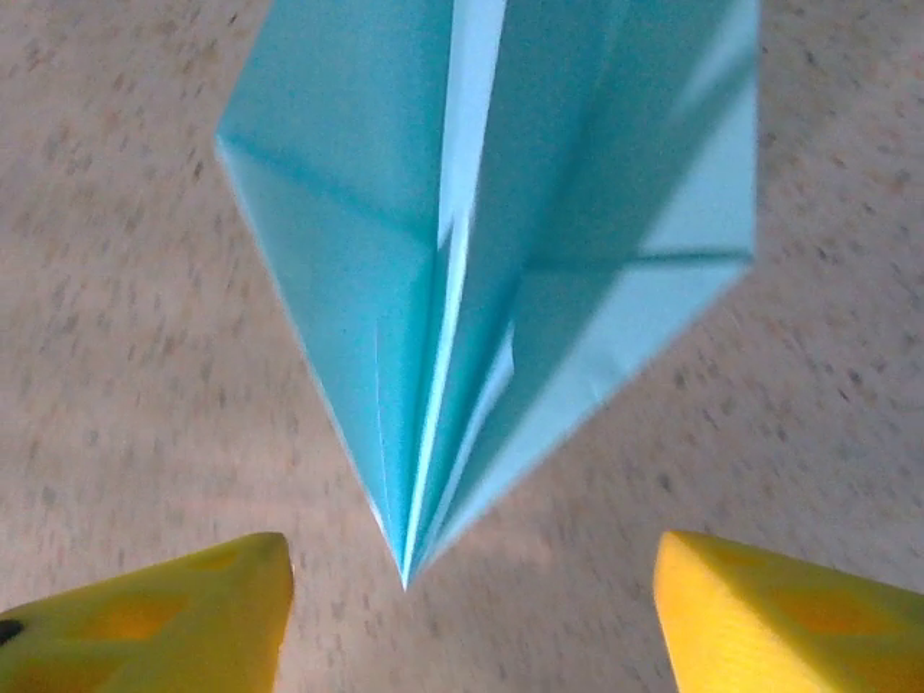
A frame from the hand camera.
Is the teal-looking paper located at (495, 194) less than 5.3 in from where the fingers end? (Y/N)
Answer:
Y
